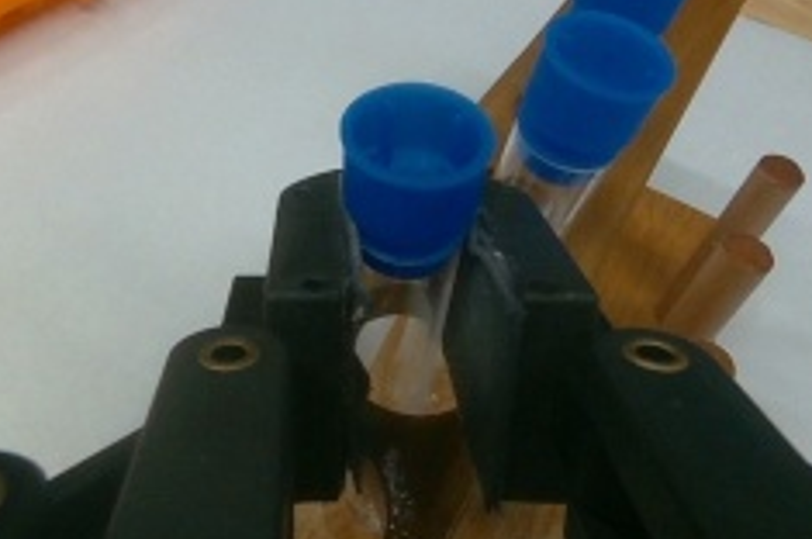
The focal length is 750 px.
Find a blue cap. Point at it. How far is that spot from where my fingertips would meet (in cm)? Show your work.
Where the fingertips would meet: pixel (382, 243), depth ≈ 11.2 cm
Blue cap: pixel (419, 139), depth ≈ 8.2 cm
Forward = object depth - fingertip depth = 8.2 - 11.2 = -3.0 cm
Right of the fingertips ≈ 0.2 cm
Down from the fingertips ≈ -1.3 cm
Straight-line distance = sqrt(forward^2 + right^2 + down^2) = sqrt((-3.0)^2 + 0.2^2 + (-1.3)^2) = 3.3 cm
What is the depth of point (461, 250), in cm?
8.5
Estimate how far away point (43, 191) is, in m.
0.241
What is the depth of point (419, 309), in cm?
8.9
